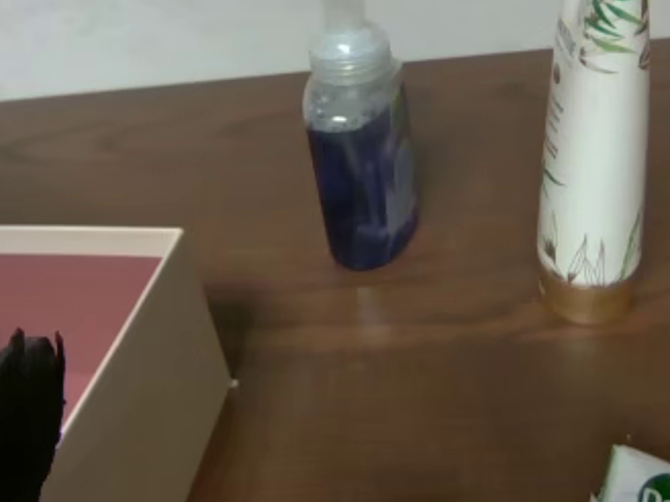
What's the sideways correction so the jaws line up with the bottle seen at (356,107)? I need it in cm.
left 1.5 cm
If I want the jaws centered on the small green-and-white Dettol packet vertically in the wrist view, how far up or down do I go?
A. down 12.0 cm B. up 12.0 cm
A
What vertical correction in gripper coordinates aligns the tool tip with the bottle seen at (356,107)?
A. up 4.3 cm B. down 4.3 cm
B
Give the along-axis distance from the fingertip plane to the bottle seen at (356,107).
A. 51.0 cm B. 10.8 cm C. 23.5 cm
C
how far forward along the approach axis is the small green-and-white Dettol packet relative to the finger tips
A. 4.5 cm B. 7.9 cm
B
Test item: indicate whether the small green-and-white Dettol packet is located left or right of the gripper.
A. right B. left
A
